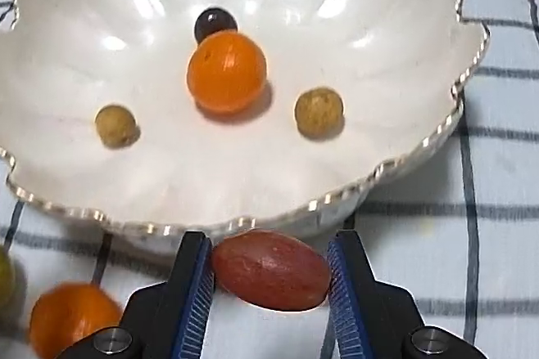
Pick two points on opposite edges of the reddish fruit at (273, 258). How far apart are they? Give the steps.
Physical size: about 1.8 cm
Edge pixels: (259, 305), (282, 233)
Size in the image = sqrt((282 - 259)^2 + (305 - 233)^2) = 76 px
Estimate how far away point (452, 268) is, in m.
0.220
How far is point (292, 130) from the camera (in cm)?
28.4
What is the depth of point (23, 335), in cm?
20.8
